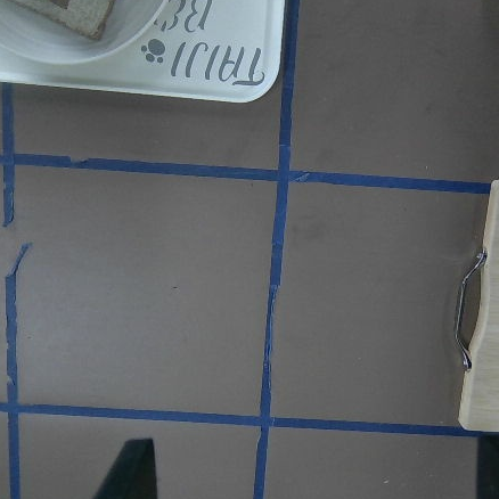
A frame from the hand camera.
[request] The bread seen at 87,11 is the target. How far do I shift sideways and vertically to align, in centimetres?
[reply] left: 16; up: 22
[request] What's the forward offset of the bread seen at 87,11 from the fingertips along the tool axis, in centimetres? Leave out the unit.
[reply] 29
